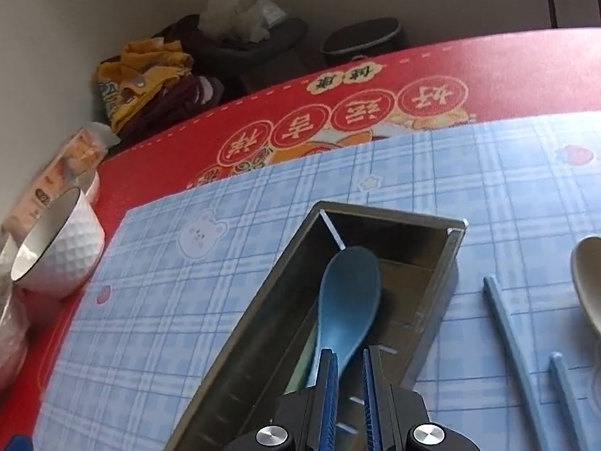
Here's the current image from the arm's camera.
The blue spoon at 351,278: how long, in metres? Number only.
0.074

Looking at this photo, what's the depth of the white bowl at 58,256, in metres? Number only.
0.333

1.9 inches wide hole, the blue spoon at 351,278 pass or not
Yep

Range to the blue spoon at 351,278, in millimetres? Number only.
218

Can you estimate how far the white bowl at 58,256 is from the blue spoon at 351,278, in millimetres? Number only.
344

